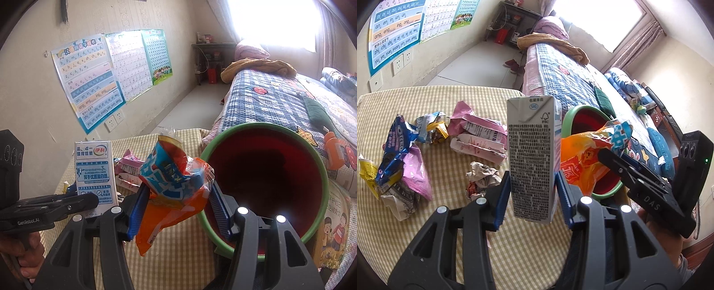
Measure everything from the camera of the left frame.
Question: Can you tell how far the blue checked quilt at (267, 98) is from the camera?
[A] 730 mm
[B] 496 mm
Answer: B

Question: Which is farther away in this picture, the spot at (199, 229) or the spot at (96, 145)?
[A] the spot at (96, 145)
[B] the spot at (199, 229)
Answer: B

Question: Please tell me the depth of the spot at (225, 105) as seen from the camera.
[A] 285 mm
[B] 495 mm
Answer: B

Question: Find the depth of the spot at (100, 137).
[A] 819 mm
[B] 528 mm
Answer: A

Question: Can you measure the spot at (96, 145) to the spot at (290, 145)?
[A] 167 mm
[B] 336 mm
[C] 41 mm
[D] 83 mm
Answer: B

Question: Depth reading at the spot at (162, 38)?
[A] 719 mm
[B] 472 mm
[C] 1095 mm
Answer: C

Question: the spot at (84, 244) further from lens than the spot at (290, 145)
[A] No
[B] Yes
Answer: A

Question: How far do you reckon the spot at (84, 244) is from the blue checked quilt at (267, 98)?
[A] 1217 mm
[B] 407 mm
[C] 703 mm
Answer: C

